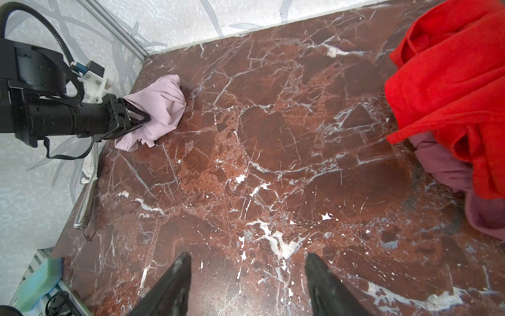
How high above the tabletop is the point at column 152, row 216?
0.0 cm.
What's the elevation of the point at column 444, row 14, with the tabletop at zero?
8.4 cm.
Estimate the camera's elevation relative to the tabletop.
29.5 cm.
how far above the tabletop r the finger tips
19.9 cm.
